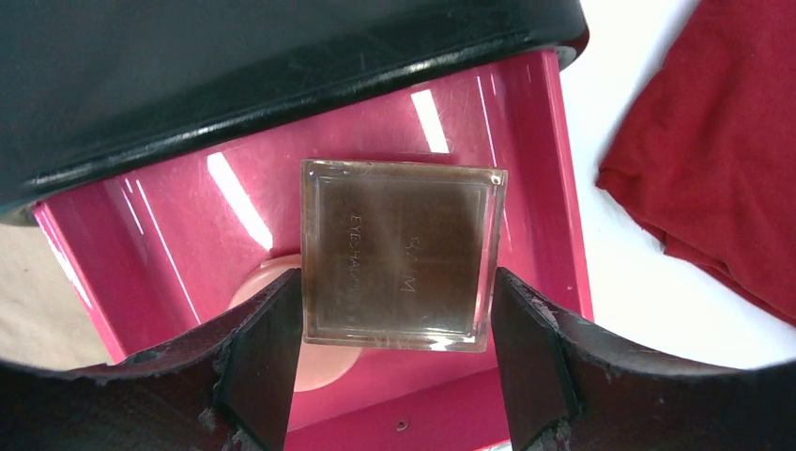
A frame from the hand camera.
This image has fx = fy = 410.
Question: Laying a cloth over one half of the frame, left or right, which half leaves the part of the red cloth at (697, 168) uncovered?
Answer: Left

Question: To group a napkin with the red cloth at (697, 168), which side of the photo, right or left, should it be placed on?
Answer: Right

